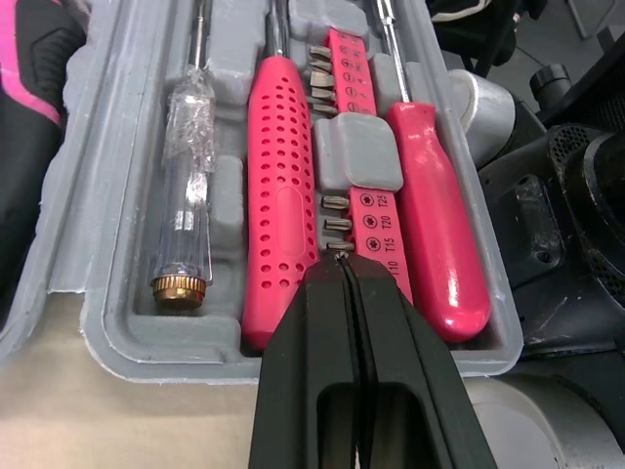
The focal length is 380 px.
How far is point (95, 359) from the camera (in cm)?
8.6
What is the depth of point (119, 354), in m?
0.081
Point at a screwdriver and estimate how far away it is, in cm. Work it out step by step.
Position in the image: (280, 180)
Edges: (248, 174), (313, 176)
Size in pixels = √((313 − 248)² + (176 − 174)²) = 65 px
Real size ≈ 1.9 cm
Depth = focal length × real size / size in pixels = 380 × 1.9 / 65 = 11.1 cm
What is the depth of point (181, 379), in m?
0.084
